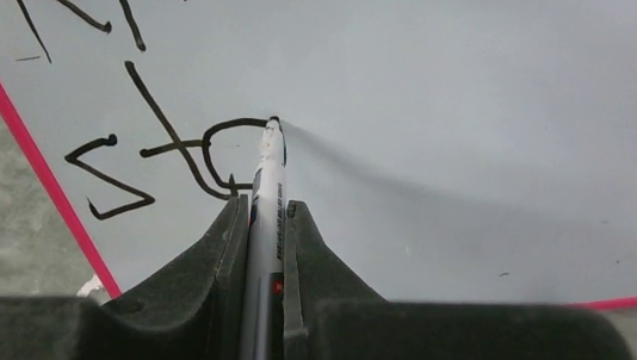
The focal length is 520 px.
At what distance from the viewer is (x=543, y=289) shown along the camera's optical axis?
0.259 meters

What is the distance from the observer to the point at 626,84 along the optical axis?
0.613ft

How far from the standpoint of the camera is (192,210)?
0.217 m

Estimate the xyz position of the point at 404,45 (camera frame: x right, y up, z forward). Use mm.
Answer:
(29, 45, 173)

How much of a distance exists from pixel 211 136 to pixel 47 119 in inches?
2.37

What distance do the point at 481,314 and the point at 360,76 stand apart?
151 millimetres

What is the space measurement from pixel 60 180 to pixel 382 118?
0.129 m

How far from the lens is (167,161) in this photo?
0.655ft

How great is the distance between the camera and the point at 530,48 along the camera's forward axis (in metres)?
0.176

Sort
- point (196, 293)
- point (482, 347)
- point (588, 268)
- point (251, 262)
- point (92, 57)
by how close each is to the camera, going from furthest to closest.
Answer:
point (588, 268)
point (92, 57)
point (251, 262)
point (196, 293)
point (482, 347)

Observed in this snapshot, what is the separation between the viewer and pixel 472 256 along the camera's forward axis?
9.56 inches

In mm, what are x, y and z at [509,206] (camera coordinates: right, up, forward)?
(80, -11, 223)

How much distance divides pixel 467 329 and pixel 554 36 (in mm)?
165

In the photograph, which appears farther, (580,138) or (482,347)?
(580,138)

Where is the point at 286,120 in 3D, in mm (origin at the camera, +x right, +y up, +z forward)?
(-12, 22, 191)

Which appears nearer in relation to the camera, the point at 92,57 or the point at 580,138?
the point at 92,57

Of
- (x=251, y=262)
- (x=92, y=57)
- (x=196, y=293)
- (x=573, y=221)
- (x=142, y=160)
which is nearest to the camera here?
(x=196, y=293)

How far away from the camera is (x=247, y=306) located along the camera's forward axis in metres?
0.106

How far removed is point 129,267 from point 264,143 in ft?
0.334

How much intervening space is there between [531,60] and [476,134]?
0.033m

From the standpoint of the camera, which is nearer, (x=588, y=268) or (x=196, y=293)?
(x=196, y=293)

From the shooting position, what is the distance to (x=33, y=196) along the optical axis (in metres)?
0.328

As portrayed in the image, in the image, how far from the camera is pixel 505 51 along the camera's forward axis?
17.6 centimetres
